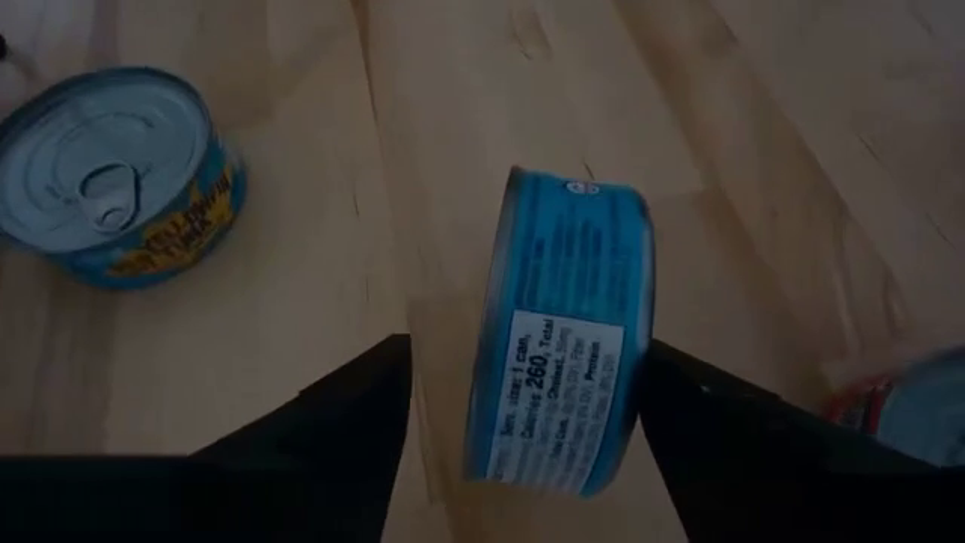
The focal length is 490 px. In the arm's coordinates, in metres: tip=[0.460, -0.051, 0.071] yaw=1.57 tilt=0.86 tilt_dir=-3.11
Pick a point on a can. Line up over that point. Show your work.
Can: pixel (122, 174)
Spot straight below the gripper: (531, 362)
Gap right in the image ≈ -0.141 m
Gap up in the image ≈ 0.081 m
Image right, in the arm's axes = (cos(yaw), sin(yaw)) = (cos(1.57), sin(1.57)) = (0.001, 1.000)
Image up, in the arm's axes = (-sin(yaw), cos(yaw)) = (-1.000, 0.001)
Move = gap right * image right + gap up * image up = -0.141 * (0.001, 1.000) + 0.081 * (-1.000, 0.001) = (-0.081, -0.141) m
Goal = tip + move = (0.460, -0.051) + (-0.081, -0.141) = (0.379, -0.192) m
Distance to move = sqrt((-0.081)^2 + (-0.141)^2) = 0.163 m
Lined up to begin with (within 0.02 m)? 0.163 >= 0.02, so no
